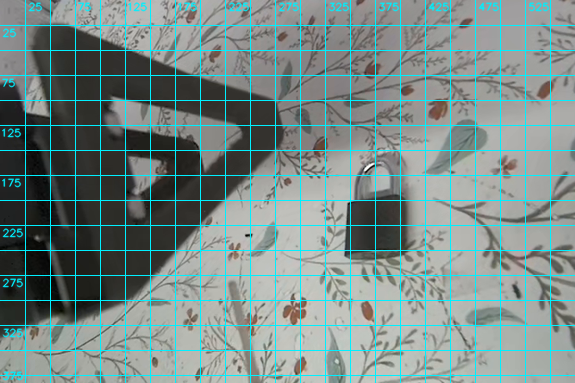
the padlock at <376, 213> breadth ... 1.3 inches
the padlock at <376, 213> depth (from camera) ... 10.4 inches
